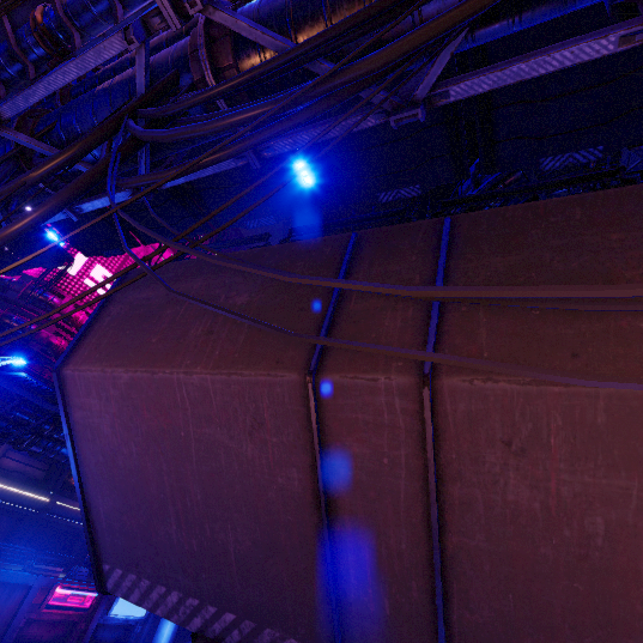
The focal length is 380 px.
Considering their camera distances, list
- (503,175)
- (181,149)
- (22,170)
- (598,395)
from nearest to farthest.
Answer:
(598,395) → (181,149) → (22,170) → (503,175)

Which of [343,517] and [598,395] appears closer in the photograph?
[598,395]

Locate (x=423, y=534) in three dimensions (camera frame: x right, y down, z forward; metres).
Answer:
(1.19, 2.51, 4.36)

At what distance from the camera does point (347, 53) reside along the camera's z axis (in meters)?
4.87

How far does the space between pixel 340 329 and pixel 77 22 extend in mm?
9650

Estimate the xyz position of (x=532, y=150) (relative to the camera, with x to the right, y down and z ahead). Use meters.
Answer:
(5.31, -4.27, 9.90)

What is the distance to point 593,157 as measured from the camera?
963cm

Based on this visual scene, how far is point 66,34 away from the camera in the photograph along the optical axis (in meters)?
9.21

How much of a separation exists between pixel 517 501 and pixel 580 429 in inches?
38.6

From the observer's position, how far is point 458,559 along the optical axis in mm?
4196

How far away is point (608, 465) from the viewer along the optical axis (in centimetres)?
343

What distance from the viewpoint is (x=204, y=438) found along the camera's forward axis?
5.84 meters

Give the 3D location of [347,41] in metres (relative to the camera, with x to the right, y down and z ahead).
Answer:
(0.28, -2.98, 4.28)

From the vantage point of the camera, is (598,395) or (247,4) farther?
(247,4)

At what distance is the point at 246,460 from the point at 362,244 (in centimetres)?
370

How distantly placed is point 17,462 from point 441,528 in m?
33.9

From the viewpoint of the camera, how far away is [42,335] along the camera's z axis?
26111mm

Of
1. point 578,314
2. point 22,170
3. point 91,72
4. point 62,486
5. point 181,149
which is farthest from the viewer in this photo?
point 62,486

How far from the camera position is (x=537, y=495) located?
3741mm

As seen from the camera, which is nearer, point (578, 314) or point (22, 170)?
point (578, 314)

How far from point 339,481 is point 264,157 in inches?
196

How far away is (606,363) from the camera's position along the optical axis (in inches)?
138

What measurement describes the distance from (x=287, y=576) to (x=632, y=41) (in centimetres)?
761
